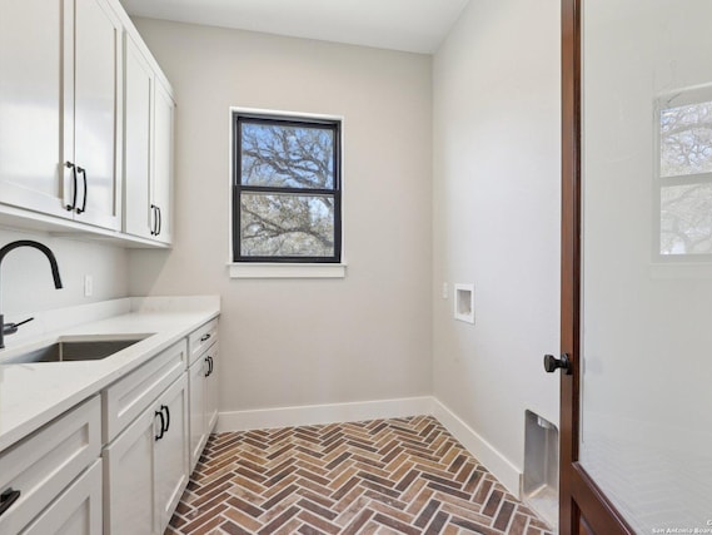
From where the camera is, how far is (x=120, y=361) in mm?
1151

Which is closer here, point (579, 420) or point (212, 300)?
point (579, 420)

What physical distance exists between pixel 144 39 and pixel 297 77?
3.76 feet

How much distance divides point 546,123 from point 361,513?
2210 millimetres

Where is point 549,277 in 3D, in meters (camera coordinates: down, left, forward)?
(0.05, -0.96, 1.76)

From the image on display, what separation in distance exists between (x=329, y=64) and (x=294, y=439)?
3007 millimetres

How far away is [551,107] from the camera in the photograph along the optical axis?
1.76 meters

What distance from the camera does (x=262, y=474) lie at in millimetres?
2224

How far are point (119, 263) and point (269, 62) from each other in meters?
1.94

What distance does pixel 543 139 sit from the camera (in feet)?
5.94

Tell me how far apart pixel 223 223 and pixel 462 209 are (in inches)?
72.6

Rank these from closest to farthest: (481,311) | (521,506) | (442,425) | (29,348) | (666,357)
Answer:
(666,357)
(29,348)
(521,506)
(481,311)
(442,425)

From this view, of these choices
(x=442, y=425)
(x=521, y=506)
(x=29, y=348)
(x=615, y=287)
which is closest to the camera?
(x=615, y=287)

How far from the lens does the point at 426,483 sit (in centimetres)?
213

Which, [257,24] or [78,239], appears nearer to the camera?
[78,239]

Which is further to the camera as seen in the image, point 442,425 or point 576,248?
point 442,425

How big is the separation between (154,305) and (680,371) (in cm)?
292

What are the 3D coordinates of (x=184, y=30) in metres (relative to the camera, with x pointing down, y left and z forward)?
(-1.81, 1.32, 2.77)

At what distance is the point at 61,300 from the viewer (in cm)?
192

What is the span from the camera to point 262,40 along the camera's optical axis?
2892mm

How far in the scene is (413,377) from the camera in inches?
124

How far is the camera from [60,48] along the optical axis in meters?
1.36

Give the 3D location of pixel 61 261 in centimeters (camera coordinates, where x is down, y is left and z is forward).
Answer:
(-3, 158, 194)
